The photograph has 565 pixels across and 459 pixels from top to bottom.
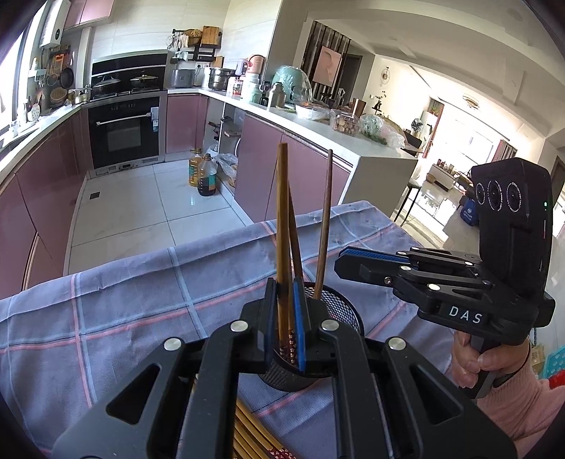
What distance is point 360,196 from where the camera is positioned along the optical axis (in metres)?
0.786

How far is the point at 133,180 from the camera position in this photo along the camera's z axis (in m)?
1.623

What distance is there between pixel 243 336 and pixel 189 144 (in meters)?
2.392

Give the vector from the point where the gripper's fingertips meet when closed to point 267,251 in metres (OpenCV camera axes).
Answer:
(-0.027, 0.003, 0.212)

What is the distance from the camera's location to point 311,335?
3.09 inches

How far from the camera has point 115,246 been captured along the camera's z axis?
106.8 centimetres

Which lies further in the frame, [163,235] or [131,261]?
[163,235]

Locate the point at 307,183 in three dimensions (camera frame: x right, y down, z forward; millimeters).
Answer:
(91, -179, 863)

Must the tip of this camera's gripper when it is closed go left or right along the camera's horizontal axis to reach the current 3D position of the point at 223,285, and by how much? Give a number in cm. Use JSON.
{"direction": "left", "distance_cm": 8.4}

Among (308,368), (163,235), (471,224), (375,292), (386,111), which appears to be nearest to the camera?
(308,368)

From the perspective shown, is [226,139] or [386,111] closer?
[226,139]

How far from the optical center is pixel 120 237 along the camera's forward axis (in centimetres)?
112.7

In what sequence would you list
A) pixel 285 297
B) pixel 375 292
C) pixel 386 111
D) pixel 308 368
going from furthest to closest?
pixel 386 111, pixel 375 292, pixel 285 297, pixel 308 368

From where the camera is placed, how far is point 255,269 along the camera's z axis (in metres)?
0.314

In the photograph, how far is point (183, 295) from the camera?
0.254 meters

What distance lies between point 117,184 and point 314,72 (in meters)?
3.224

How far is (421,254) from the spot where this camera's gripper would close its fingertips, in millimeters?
136

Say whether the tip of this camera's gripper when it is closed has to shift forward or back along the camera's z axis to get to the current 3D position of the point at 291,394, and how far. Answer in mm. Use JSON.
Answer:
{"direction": "forward", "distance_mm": 59}

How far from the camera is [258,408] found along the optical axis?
0.555 ft

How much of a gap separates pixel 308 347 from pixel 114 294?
0.903 ft

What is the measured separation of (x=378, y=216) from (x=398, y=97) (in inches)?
206.79

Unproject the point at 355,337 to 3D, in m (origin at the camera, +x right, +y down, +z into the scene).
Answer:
(0.026, 0.041, 0.071)

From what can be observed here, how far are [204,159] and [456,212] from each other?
4063mm

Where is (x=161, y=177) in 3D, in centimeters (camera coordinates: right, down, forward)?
(-114.7, -47.4, 175.8)

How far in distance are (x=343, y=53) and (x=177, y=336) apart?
4383mm

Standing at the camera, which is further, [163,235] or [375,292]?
[163,235]

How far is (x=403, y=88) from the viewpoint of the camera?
12.583 ft
